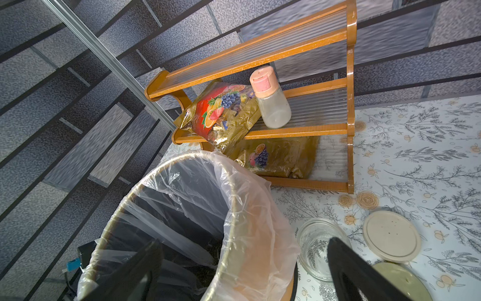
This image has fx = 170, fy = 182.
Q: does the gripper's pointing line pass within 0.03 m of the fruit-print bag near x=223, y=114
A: no
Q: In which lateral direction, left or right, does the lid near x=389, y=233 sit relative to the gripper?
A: right
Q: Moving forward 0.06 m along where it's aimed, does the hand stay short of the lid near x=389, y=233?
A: yes
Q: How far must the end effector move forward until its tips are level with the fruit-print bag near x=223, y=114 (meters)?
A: 0.344 m
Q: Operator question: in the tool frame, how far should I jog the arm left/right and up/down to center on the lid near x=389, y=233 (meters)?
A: right: 0.265 m / down: 0.172 m
